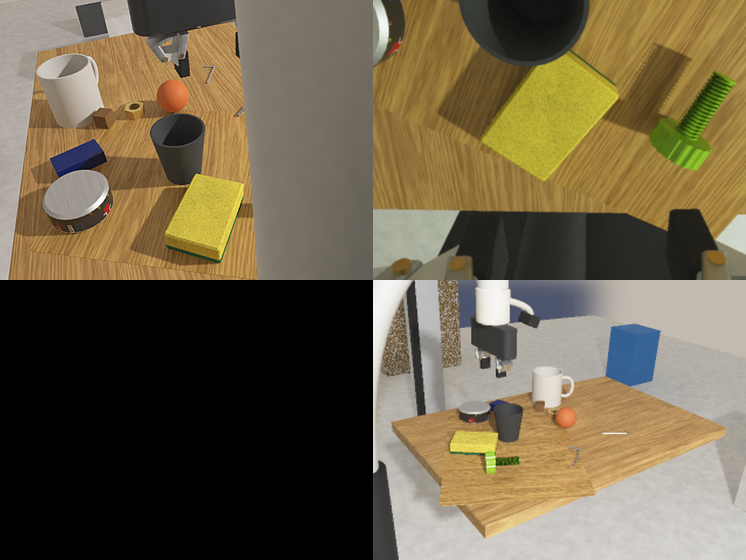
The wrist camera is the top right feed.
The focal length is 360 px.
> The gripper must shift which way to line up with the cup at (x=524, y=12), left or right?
Left.
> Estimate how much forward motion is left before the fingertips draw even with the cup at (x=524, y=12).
About 19 cm.
